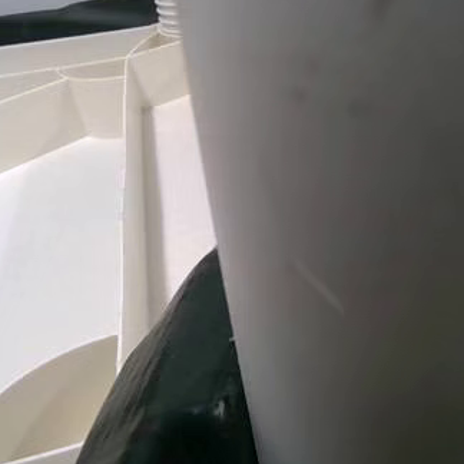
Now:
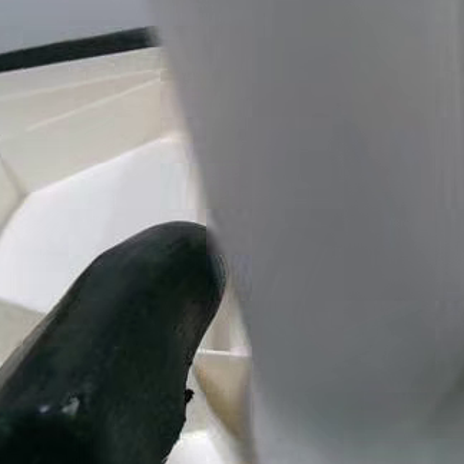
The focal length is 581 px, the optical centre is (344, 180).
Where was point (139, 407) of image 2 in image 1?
on the gripper
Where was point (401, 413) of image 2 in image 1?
out of view
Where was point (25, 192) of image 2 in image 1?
out of view
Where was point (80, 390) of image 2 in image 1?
on the gripper
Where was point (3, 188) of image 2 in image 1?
out of view
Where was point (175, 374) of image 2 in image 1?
on the gripper
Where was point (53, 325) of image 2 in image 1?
on the gripper
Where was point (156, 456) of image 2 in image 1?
on the gripper
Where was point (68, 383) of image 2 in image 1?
on the gripper
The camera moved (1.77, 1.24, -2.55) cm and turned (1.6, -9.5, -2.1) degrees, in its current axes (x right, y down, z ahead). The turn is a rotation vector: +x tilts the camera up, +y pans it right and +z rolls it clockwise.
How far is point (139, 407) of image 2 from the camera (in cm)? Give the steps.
Match in image 1: it moves with the camera, so can't triangulate
Depth by eye ~ 6.2 cm
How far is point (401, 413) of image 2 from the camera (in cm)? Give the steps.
Match in image 1: out of view, so can't triangulate
Depth by eye ~ 7.7 cm
